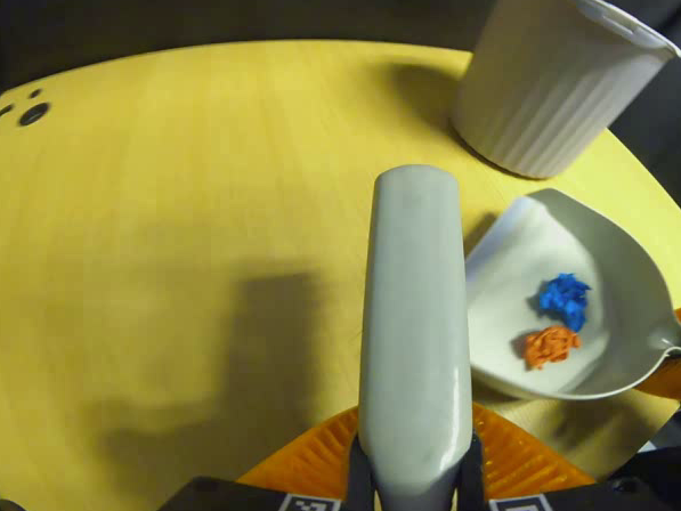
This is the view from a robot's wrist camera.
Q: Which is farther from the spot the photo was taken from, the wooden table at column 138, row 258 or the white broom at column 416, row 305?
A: The wooden table
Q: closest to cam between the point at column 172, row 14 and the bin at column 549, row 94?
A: The bin at column 549, row 94
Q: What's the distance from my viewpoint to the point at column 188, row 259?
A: Approx. 282 mm
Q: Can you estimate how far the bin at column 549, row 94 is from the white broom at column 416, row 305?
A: Approx. 278 mm
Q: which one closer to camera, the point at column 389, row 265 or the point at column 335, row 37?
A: The point at column 389, row 265
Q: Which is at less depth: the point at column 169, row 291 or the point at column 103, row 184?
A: The point at column 169, row 291
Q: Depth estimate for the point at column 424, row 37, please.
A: Approx. 511 mm
